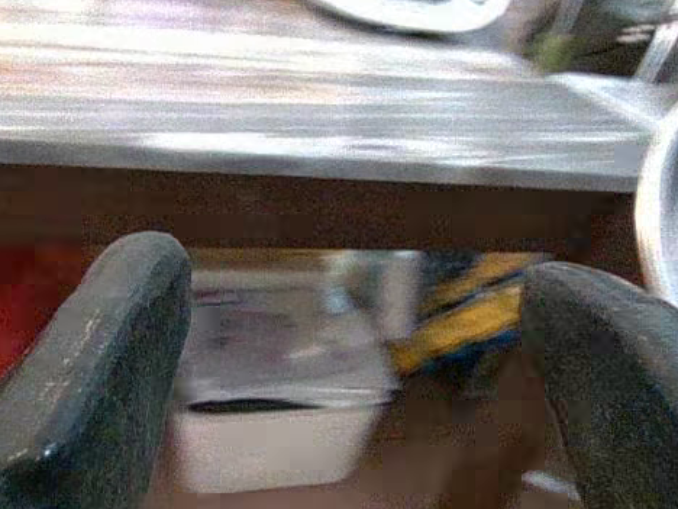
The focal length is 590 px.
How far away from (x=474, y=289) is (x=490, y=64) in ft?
1.144

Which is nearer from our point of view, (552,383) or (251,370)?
(552,383)

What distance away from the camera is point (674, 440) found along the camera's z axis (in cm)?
6.6

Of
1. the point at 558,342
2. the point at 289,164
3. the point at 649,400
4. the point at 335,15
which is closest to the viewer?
the point at 649,400

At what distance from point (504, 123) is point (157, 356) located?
480mm

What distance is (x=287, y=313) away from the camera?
3.133 feet

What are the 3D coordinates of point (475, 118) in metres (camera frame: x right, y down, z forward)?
(0.118, -0.118, 0.513)

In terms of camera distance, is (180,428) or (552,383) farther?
(180,428)

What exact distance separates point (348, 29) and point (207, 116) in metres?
0.407

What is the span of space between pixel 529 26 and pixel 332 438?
0.791 m

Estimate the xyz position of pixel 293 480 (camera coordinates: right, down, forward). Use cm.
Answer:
(-7.5, 36.7, 96.8)

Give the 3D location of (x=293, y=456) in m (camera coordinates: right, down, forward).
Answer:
(-0.072, 0.313, 0.927)

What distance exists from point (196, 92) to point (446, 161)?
7.53 inches

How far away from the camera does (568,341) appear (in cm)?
9.0

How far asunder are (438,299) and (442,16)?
44.0 cm

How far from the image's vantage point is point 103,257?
0.088 meters

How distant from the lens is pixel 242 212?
0.425 metres

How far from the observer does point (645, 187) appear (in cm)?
18.6

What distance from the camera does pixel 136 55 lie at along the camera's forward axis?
1.588 feet

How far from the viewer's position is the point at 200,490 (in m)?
0.935

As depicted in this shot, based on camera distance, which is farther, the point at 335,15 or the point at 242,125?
the point at 335,15

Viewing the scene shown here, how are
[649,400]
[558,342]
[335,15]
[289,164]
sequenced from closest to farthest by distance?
[649,400] → [558,342] → [289,164] → [335,15]

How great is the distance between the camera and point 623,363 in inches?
3.00
